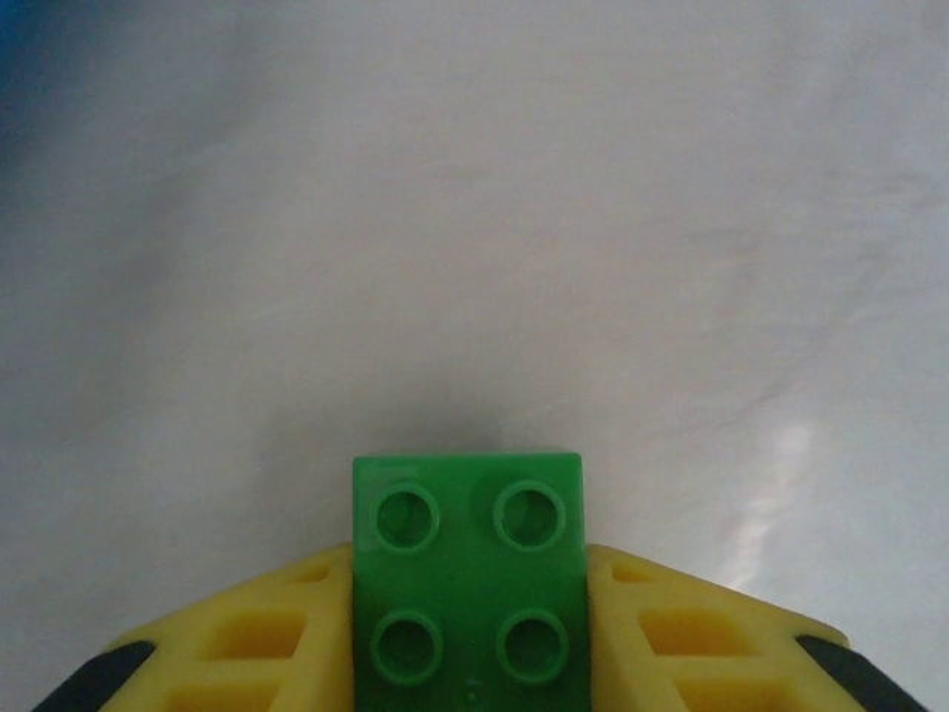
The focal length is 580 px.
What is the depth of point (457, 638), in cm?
7.5
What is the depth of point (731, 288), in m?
0.116
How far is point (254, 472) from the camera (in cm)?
10.8
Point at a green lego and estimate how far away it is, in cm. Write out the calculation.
Position in the image: (469, 552)
Endpoints: (353, 582), (584, 582)
Size in pixels = 584 - 353 = 231 px
True size ≈ 3.0 cm
Depth = focal length * true size / size in pixels = 580 * 3.0 / 231 = 7.5 cm
